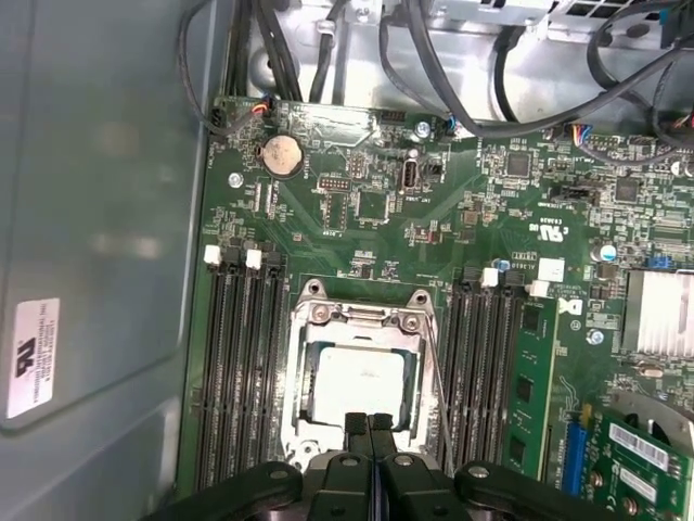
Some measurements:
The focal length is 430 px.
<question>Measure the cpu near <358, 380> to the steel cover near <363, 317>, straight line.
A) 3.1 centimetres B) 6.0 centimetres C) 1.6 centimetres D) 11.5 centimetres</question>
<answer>A</answer>
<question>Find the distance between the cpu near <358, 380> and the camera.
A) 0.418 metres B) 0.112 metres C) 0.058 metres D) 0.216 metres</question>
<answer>D</answer>
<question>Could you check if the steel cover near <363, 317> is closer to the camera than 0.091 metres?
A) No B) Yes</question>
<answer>A</answer>
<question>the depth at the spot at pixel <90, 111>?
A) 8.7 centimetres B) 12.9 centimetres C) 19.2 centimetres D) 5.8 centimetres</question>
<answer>B</answer>
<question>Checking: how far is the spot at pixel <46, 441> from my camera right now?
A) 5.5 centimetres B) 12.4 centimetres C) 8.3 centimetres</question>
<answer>B</answer>
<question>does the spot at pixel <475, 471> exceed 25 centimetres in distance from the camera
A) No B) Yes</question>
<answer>A</answer>
